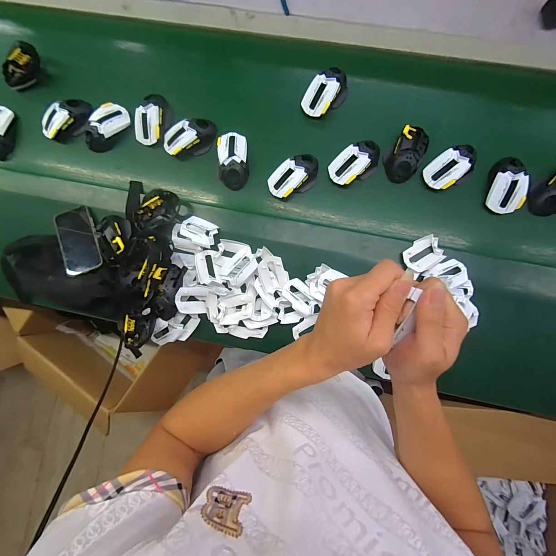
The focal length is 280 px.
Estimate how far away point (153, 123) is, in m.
0.601
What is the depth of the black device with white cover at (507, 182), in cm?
57.6
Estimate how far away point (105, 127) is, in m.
0.616
